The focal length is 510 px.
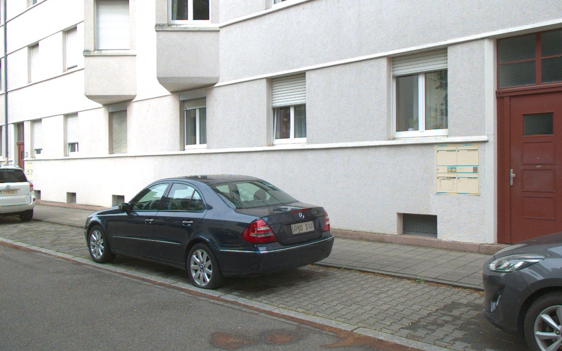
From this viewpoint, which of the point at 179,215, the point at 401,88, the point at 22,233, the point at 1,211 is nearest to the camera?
the point at 179,215

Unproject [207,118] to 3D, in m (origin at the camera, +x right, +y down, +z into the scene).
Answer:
(-1.92, -1.40, 13.14)

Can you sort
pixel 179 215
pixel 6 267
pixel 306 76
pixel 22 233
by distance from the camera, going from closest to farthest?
pixel 179 215 → pixel 6 267 → pixel 306 76 → pixel 22 233

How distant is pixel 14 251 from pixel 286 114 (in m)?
6.49

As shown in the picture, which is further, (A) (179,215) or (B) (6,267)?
(B) (6,267)

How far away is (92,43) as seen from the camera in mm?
15483

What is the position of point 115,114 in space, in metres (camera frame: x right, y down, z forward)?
(-5.48, -1.93, 16.69)

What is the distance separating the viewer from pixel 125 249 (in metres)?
8.19

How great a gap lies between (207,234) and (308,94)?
5009mm

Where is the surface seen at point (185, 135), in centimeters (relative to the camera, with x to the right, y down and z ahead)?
(-267, -106, 1408)

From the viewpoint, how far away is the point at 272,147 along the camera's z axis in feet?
37.9

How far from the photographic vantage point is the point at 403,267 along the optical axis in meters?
7.50

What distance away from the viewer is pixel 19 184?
49.7 feet

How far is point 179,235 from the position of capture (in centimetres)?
717

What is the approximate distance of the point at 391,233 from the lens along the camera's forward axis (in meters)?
9.50

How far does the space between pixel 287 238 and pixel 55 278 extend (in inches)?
144

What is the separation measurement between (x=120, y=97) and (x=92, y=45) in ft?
5.72

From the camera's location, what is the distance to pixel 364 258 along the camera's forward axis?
8333 mm

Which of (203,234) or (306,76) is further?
(306,76)

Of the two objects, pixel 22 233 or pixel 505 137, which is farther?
pixel 22 233

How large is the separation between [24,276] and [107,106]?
975 cm

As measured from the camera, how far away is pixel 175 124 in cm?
1410

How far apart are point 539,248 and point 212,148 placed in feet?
31.9
